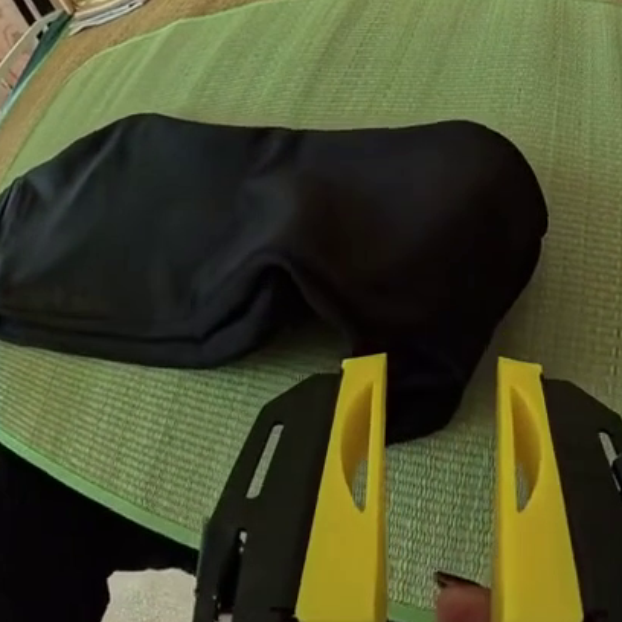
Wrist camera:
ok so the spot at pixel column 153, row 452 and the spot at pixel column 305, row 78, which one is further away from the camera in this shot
The spot at pixel column 305, row 78
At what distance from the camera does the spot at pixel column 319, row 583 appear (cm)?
6.2 centimeters
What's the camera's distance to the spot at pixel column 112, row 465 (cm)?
35.9 centimeters
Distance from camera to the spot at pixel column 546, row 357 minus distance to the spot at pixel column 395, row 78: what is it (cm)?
-15.6 centimeters
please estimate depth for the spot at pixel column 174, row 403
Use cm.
35.2 centimeters
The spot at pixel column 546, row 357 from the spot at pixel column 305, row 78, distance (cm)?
39.2 centimeters
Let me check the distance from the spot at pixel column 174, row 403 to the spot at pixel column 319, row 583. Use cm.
31.3 centimeters
